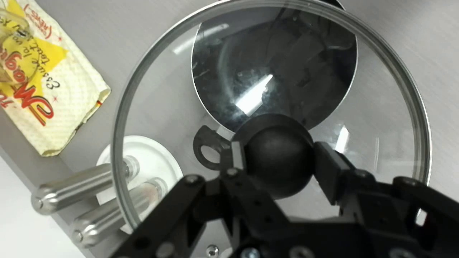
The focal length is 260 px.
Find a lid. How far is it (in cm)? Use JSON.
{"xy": [257, 57], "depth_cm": 22.0}
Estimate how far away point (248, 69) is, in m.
0.221
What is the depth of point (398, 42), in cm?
43.5
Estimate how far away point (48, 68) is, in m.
0.633
